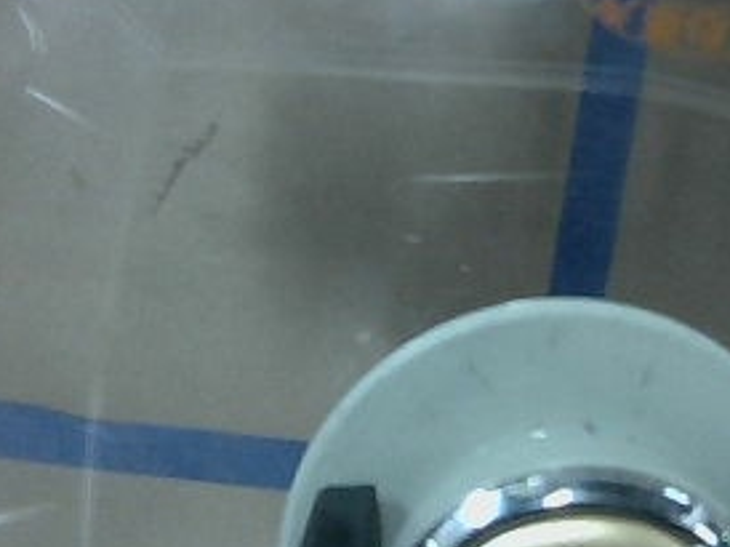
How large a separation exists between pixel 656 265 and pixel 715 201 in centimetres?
1.5

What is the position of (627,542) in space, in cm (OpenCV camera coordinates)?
(2.5, 2.6, 11.8)

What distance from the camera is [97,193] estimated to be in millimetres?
210

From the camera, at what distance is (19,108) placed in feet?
0.676

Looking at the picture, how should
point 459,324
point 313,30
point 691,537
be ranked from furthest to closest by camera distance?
1. point 313,30
2. point 459,324
3. point 691,537

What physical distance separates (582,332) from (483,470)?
0.020 metres

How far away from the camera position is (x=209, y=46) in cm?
20.2

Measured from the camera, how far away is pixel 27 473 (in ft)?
0.740

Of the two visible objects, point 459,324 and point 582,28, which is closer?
point 459,324

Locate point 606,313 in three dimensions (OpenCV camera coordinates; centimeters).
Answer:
(2.7, 0.5, 13.8)

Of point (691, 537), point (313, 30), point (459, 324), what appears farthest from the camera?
point (313, 30)

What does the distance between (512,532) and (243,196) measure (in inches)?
4.15

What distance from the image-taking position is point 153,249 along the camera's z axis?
21.4cm

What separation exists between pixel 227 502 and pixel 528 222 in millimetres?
75

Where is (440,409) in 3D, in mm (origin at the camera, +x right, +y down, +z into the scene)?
(9, 15, 139)

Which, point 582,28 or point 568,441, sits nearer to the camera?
point 568,441

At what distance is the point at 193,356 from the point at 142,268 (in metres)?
0.019

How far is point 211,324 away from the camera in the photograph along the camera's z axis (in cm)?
22.0

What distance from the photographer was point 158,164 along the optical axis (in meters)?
0.209

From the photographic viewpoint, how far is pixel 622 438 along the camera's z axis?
133mm

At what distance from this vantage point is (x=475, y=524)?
0.121 meters

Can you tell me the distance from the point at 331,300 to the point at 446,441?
8.4 centimetres

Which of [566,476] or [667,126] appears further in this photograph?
[667,126]
